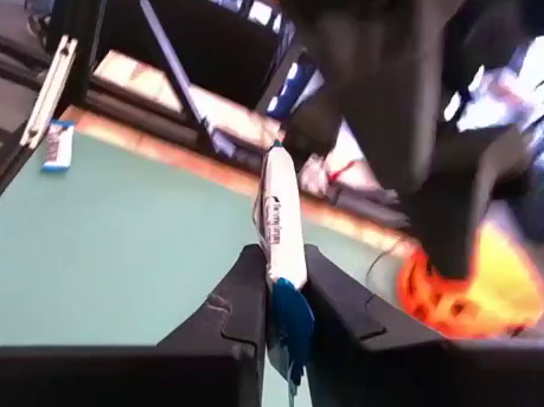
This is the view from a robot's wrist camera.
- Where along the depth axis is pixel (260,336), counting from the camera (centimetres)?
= 6.2
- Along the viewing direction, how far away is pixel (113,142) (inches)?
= 22.1
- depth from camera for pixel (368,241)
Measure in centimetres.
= 70.9
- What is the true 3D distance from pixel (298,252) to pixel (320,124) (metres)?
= 0.400
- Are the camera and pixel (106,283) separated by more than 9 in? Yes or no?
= Yes.
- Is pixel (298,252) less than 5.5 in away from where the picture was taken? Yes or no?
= Yes.
